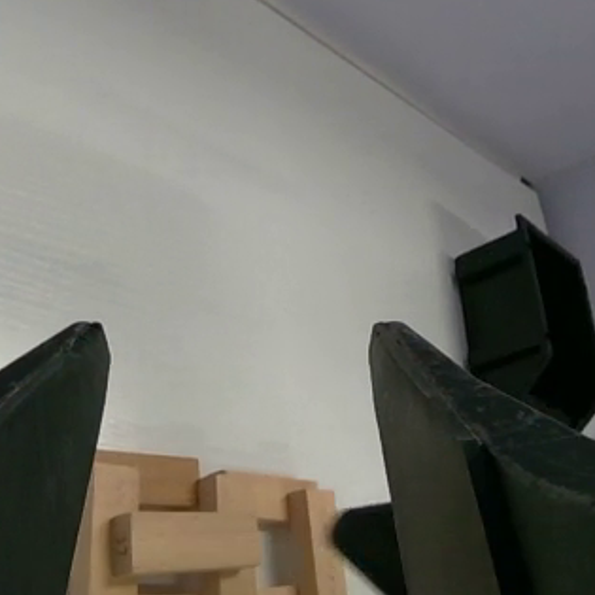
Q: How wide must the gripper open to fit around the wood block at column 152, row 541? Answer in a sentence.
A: In reality, the wood block at column 152, row 541 is 0.025 meters wide.
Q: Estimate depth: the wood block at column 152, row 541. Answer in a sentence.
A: Relative to the camera, the wood block at column 152, row 541 sits at a depth of 0.316 meters.
